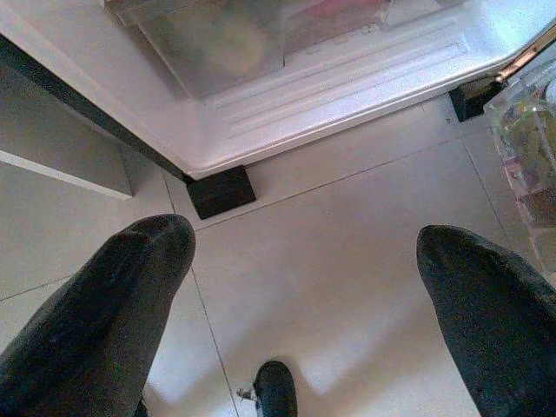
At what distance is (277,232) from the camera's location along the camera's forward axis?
647mm

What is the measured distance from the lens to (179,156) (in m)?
0.513

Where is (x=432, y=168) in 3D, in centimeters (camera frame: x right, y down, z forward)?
(28.7, -6.6, 65.5)

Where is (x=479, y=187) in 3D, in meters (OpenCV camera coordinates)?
(0.369, -0.032, 0.644)

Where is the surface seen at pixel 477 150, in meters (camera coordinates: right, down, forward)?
(0.372, -0.100, 0.655)

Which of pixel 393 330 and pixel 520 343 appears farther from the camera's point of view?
pixel 393 330

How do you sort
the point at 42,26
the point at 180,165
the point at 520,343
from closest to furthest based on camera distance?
the point at 520,343, the point at 42,26, the point at 180,165

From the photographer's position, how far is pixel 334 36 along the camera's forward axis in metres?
0.579

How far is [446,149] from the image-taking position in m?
0.658

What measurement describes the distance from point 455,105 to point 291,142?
0.326 metres

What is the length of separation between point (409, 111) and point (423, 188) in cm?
15.2

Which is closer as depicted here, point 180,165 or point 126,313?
point 126,313

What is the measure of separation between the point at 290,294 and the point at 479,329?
576 millimetres

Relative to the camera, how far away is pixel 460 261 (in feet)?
0.263

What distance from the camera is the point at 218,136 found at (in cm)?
58.5

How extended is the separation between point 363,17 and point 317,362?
0.577 meters

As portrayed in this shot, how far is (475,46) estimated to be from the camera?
58.1 cm

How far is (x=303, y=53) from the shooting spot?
1.927ft

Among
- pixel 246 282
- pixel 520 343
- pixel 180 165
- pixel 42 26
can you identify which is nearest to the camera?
pixel 520 343

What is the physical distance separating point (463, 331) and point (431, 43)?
0.627 meters

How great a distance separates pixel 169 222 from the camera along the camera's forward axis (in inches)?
3.55

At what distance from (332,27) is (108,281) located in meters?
0.572
